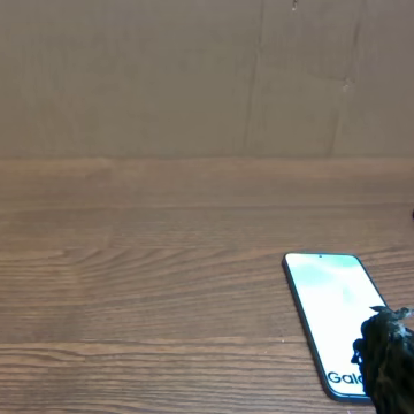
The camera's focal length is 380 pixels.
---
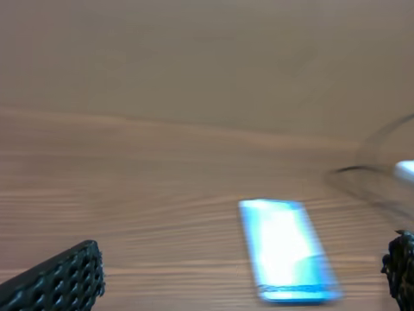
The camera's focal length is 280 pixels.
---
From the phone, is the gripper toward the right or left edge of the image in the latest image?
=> Left
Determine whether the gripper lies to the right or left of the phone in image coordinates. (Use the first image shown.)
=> Left
